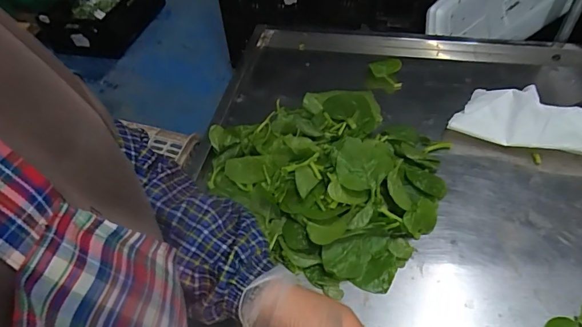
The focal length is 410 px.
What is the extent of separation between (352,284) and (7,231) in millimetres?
380

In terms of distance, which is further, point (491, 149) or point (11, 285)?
point (491, 149)

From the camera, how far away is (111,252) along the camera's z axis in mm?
231

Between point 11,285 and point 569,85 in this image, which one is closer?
point 11,285

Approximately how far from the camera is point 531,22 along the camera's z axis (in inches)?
31.44

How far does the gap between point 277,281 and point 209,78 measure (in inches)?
80.01

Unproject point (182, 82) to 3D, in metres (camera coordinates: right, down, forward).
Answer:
(-0.611, -0.457, 2.322)

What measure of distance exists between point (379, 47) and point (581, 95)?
356 millimetres

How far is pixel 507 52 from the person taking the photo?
738mm

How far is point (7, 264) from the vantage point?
180 millimetres

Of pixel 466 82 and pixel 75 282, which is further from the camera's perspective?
pixel 466 82

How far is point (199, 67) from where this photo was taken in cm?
228.1

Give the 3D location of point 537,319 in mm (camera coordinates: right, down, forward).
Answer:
(267, 169, 448)

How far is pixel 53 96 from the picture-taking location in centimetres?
22.7

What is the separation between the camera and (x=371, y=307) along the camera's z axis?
0.47m

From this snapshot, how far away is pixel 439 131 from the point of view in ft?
2.07

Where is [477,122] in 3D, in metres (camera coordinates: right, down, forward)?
(0.273, -0.061, 0.608)

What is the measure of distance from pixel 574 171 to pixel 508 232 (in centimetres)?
16.2

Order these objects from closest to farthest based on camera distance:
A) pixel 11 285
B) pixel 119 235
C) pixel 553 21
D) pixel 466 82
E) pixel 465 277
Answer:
pixel 11 285 < pixel 119 235 < pixel 465 277 < pixel 466 82 < pixel 553 21

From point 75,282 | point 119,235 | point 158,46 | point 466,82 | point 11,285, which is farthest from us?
point 158,46

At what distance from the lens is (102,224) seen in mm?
227

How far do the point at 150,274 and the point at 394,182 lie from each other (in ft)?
1.16

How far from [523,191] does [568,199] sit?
0.05 m
